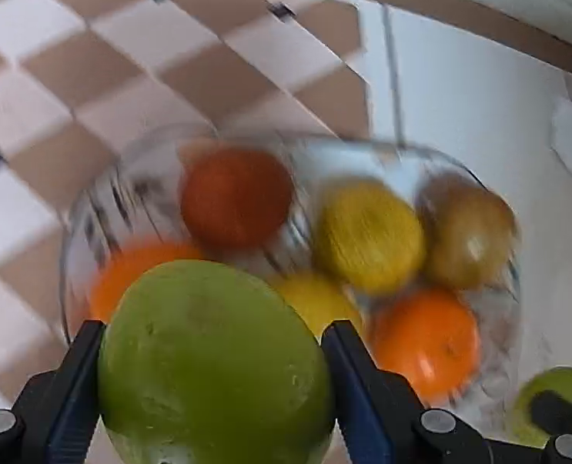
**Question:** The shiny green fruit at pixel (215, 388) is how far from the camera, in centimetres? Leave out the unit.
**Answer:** 8.5

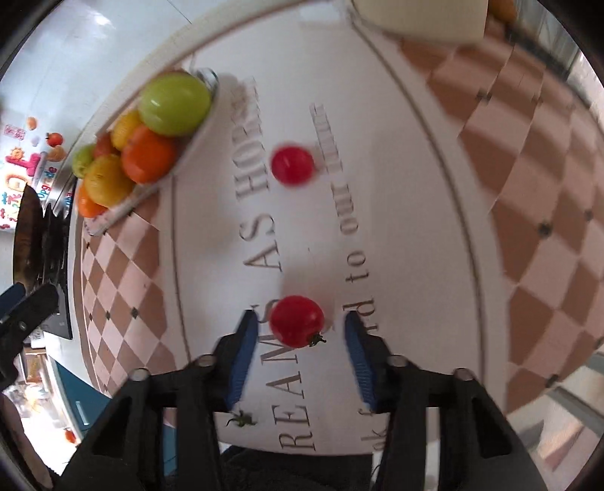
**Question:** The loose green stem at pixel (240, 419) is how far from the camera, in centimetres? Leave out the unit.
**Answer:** 15.7

